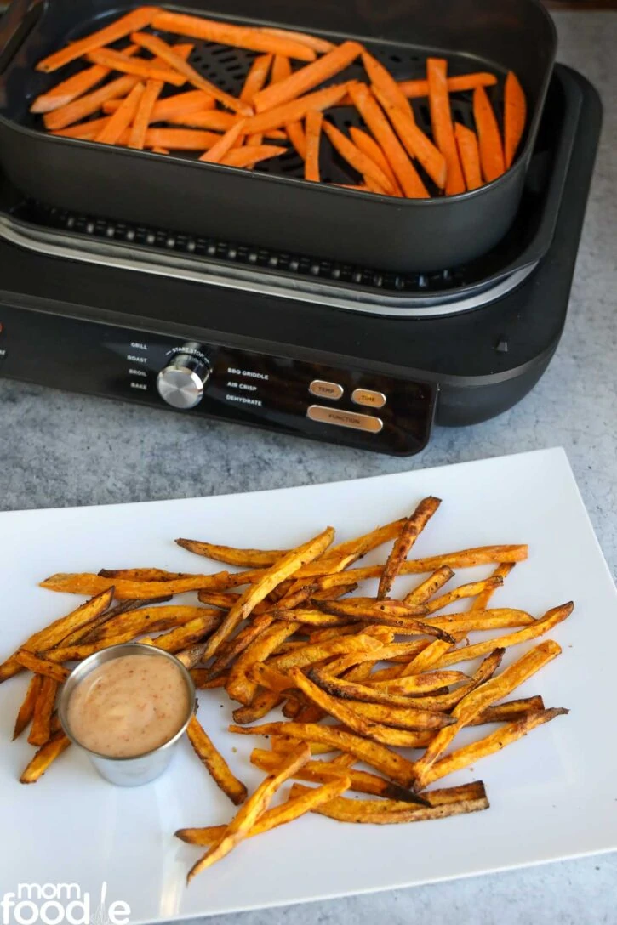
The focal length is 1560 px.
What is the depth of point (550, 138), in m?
0.927
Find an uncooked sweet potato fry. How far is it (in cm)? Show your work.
Location: (231, 34)
Edges: (154, 18), (313, 53)
Apparent size = √((313 − 154)² + (53 − 18)²) = 163 px
Actual size ≈ 9.9 cm
Distance = focal length × actual size / apparent size = 1560 × 9.9 / 163 = 94.7 cm
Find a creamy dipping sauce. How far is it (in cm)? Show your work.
Location: (128, 706)
Edges: (71, 728), (185, 683)
Apparent size = √((185 − 71)² + (728 − 683)²) = 123 px
Actual size ≈ 5.9 cm
Distance = focal length × actual size / apparent size = 1560 × 5.9 / 123 = 74.8 cm
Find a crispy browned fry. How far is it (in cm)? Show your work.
Location: (399, 810)
Edges: (292, 797), (487, 802)
Apparent size = √((487 − 292)² + (802 − 797)²) = 195 px
Actual size ≈ 9.1 cm
Distance = focal length × actual size / apparent size = 1560 × 9.1 / 195 = 72.8 cm
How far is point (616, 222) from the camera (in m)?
1.028
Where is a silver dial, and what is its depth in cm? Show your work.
Location: (185, 377)
Edges: (171, 406), (198, 344)
Apparent size = √((198 − 171)² + (406 − 344)²) = 68 px
Actual size ≈ 3.7 cm
Distance = focal length × actual size / apparent size = 1560 × 3.7 / 68 = 84.9 cm
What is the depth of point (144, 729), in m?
0.737
